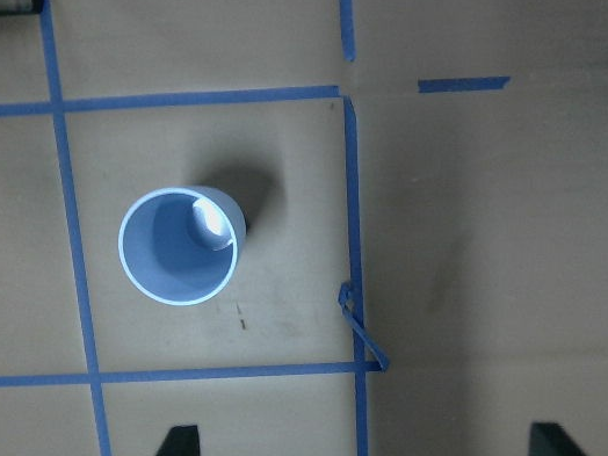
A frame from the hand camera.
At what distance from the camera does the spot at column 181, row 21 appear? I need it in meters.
roughly 0.432 m

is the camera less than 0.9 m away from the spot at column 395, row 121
yes

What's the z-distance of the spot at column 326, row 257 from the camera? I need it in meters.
roughly 0.461 m

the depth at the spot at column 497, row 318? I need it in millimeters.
roughly 462 mm

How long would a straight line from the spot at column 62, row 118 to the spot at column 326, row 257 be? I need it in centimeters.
roughly 24.7 cm

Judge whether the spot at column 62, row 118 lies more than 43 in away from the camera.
no

